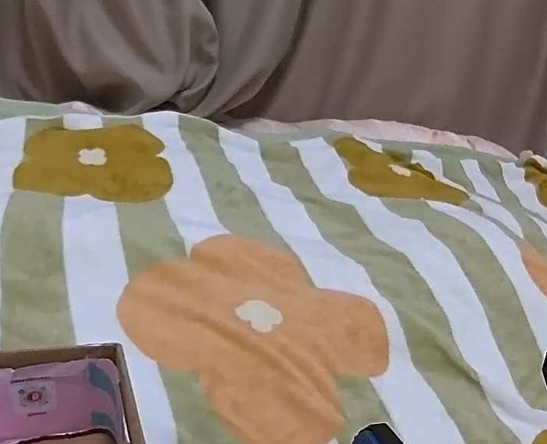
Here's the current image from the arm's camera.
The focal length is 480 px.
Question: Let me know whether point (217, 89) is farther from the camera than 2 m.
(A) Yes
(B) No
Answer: B

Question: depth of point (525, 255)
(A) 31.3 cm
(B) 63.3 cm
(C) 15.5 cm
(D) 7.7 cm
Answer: B

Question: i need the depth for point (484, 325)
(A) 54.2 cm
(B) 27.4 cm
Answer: A

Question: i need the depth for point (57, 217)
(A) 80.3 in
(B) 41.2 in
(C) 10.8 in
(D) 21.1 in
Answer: D

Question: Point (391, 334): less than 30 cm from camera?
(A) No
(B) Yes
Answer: A

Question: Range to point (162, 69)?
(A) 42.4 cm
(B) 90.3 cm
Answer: B

